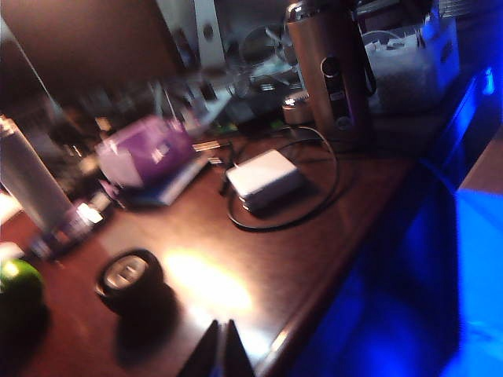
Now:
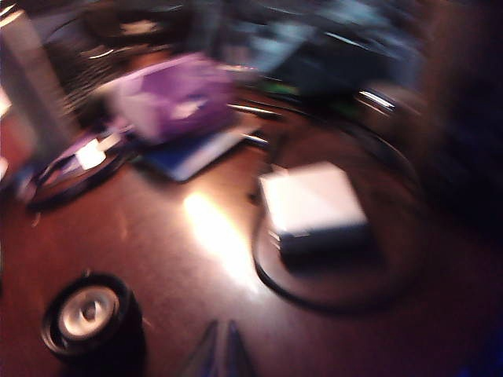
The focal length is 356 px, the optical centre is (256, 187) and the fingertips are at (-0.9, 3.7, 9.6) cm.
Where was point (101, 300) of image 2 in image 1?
[132, 265]
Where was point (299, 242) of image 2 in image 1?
[258, 197]
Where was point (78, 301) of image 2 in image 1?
[116, 269]
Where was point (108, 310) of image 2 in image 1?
[139, 270]
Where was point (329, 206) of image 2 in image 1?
[273, 170]
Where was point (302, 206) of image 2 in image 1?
[255, 176]
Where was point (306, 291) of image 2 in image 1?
[274, 222]
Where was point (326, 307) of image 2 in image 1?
[288, 224]
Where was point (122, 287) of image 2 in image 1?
[148, 253]
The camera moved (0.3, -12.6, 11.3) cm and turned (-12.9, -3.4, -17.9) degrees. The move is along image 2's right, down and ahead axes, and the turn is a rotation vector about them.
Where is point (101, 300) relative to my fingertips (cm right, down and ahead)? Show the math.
Same point in image 1: (132, 265)
Lens distortion: small
With the camera's turn undone = (132, 265) rotated by (12.9, 3.4, 17.9) degrees = (151, 147)
Shift in y = 147 - 300 = -153 px
Pixels from centre = 147 - 187 = -40 px
Depth = (focal length × move down - pixels from centre × move ahead) / shift = (356 × (-12.6) - (-40) × 11.3) / (-153) = (-4485.6 - (-452)) / (-153) = -4033.6 / (-153) = 26.4 cm
Right of the camera = (x - centre x) × depth / focal length = (101 - 256) × 26.4 / 356 = -11.5 cm
Down from the camera = (y - centre y) × depth / focal length = (300 - 187) × 26.4 / 356 = 8.4 cm
Offset = (right, down, depth) - fingertips = (-11.5, 8.4, 26.4) - (-0.9, 3.7, 9.6) = (-10.6, 4.7, 16.8) cm
Between the fingers? no
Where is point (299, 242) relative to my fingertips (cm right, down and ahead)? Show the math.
Same point in image 1: (258, 197)
Lens distortion: small
With the camera's turn undone = (258, 197) rotated by (12.9, 3.4, 17.9) degrees = (289, 121)
Shift in y = 121 - 242 = -121 px
Pixels from centre = 121 - 187 = -66 px
Depth = (focal length × move down - pixels from centre × move ahead) / shift = (356 × (-12.6) - (-66) × 11.3) / (-121) = (-4485.6 - (-745.8)) / (-121) = -3739.8 / (-121) = 30.9 cm
Right of the camera = (x - centre x) × depth / focal length = (299 - 256) × 30.9 / 356 = 3.7 cm
Down from the camera = (y - centre y) × depth / focal length = (242 - 187) × 30.9 / 356 = 4.8 cm
Offset = (right, down, depth) - fingertips = (3.7, 4.8, 30.9) - (-0.9, 3.7, 9.6) = (4.6, 1.1, 21.3) cm
Between the fingers? no
